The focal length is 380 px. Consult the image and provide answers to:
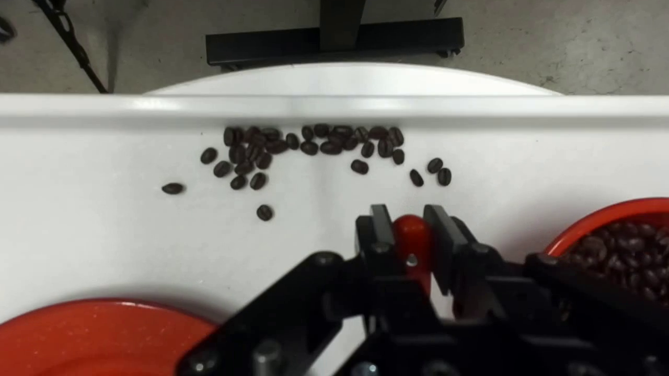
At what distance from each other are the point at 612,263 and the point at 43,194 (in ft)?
1.092

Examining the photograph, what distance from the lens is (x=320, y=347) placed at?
116 millimetres

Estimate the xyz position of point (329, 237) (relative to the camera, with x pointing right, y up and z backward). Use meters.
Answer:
(-0.003, -0.030, -0.233)

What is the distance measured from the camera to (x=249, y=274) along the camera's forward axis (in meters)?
0.231

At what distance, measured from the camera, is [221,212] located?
0.230 meters

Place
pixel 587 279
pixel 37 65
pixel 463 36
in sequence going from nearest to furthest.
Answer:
pixel 587 279 < pixel 463 36 < pixel 37 65

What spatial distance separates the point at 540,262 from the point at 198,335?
176mm

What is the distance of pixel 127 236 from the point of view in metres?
0.227

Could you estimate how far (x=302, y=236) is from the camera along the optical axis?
0.232 meters

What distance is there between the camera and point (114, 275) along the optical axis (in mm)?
227

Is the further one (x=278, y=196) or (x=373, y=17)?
(x=373, y=17)

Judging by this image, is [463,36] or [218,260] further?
[463,36]

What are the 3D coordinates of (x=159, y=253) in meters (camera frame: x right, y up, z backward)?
(-0.104, -0.039, -0.228)

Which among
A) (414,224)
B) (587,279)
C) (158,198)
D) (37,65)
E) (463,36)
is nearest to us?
(587,279)

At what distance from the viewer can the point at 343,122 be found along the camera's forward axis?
225 mm

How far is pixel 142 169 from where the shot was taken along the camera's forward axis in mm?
227

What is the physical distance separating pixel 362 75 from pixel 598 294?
0.573ft

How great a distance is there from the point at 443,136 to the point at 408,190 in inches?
1.57

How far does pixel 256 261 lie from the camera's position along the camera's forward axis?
0.231 m

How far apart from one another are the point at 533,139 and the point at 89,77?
1.005 meters

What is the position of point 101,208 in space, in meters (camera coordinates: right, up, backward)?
(-0.136, -0.012, -0.226)

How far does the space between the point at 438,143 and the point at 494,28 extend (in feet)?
2.949

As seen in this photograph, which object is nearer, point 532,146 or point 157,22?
point 532,146
